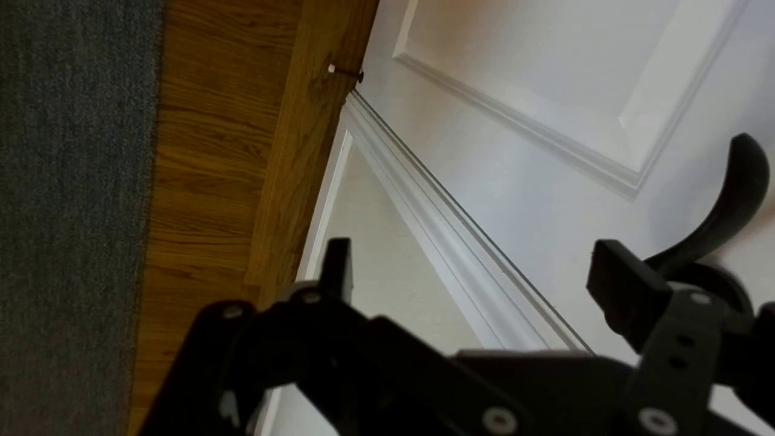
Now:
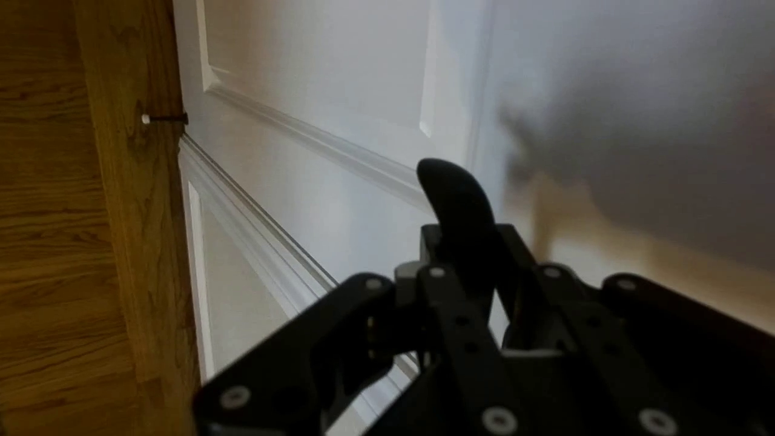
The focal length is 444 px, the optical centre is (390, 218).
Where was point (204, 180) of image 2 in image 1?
[366, 130]
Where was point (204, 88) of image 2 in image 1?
[394, 55]
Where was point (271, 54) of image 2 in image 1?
[481, 38]
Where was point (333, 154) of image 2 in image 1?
[519, 128]
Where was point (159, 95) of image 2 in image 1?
[346, 52]
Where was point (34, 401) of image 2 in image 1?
[170, 265]
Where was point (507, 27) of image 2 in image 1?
[731, 55]
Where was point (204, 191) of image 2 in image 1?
[362, 140]
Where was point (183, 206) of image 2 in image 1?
[330, 150]
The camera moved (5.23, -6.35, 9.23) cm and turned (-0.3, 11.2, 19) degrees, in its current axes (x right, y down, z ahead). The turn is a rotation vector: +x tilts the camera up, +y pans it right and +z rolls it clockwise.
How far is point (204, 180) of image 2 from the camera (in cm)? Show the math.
Match in image 1: (366, 130)
Lens distortion: small
With the camera's turn undone = (366, 130) rotated by (0.3, -11.2, -19) degrees = (249, 152)
Shift in x = 249 - 204 = 45 px
Pixels from centre = 249 - 390 = -141 px
Depth = (focal length · move right - pixels from centre · move ahead) / shift = (444 · 5.23 - (-141) · 9.23) / 45 = (2322.12 - (-1301.43)) / 45 = 3623.55 / 45 = 80.5 cm
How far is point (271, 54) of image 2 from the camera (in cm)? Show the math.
Match in image 1: (481, 38)
Lens distortion: small
With the camera's turn undone = (481, 38) rotated by (0.3, -11.2, -19) degrees = (331, 31)
Shift in x = 331 - 271 = 60 px
Pixels from centre = 331 - 390 = -59 px
Depth = (focal length · move right - pixels from centre · move ahead) / shift = (444 · 5.23 - (-59) · 9.23) / 60 = (2322.12 - (-544.57)) / 60 = 2866.69 / 60 = 47.8 cm
